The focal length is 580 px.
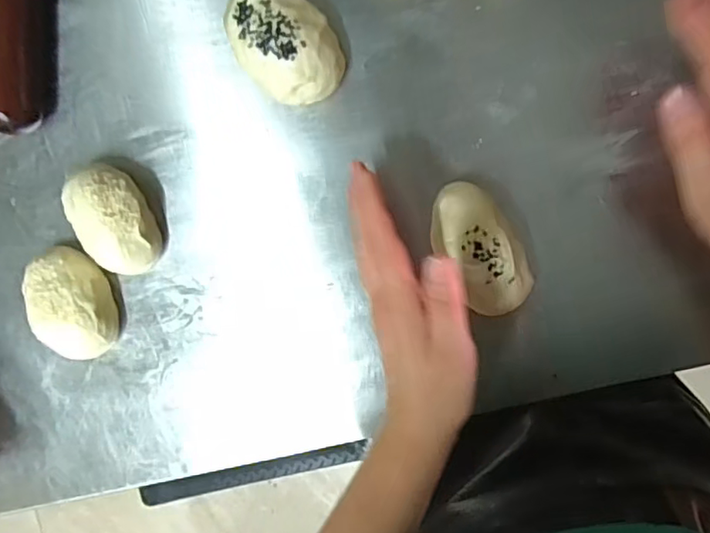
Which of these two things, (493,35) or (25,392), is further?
(25,392)

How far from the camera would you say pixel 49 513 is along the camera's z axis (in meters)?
1.440

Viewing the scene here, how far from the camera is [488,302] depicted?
37.7 centimetres

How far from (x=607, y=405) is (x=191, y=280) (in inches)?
16.77

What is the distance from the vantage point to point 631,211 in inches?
16.23

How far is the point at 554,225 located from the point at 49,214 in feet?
1.251

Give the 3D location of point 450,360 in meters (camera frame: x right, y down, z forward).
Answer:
(0.053, 0.052, 0.320)

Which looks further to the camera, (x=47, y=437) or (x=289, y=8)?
(x=47, y=437)

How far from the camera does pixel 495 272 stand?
0.368 m

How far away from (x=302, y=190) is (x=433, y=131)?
0.456 feet

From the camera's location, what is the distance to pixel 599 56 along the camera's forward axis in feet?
1.287

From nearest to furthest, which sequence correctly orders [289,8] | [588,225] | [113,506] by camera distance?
[289,8] → [588,225] → [113,506]

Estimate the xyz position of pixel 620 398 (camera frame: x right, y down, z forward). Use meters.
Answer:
(0.275, 0.137, 0.596)

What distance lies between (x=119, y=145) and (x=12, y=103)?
0.075 metres

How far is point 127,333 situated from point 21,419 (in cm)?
11.8

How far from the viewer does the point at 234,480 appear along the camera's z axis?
139.2 centimetres

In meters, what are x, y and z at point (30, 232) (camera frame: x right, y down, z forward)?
(-0.250, -0.027, 0.459)

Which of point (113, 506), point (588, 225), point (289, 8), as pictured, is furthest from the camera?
point (113, 506)

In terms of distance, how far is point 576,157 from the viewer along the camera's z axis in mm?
400

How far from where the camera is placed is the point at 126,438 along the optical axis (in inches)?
18.62

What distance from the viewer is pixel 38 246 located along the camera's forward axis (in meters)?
0.458

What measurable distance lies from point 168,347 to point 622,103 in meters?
0.379

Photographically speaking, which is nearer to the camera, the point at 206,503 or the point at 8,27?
the point at 8,27
